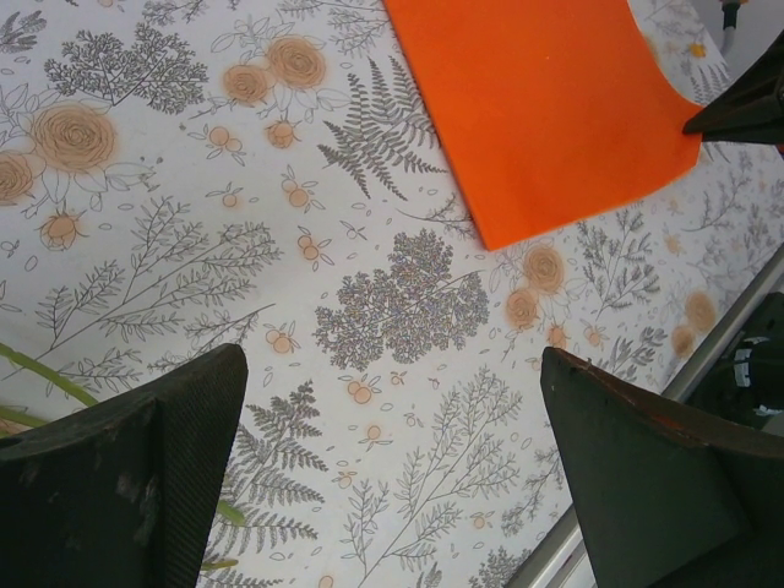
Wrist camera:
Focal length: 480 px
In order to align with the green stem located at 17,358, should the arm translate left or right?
left

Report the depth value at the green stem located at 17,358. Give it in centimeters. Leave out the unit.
24

